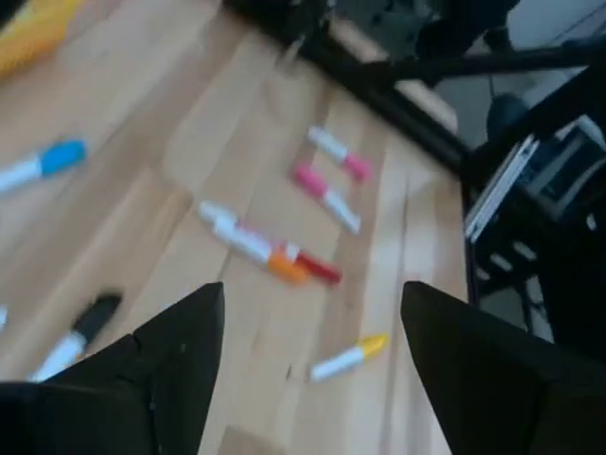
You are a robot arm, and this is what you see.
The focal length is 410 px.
Q1. Which sits further from the lens, the point at [1, 71] or the point at [511, 60]?
A1. point at [511, 60]

Q2. Which sits further from the lens, the point at [318, 196] or the point at [11, 65]?
A2. point at [318, 196]

Q3. Which sits further from the lens, the point at [54, 81] or the point at [99, 259]?
A3. point at [54, 81]

Q4. At what distance from the camera does the point at [373, 424] appear? Measure in centimetres. Just the number.
A4. 31.6

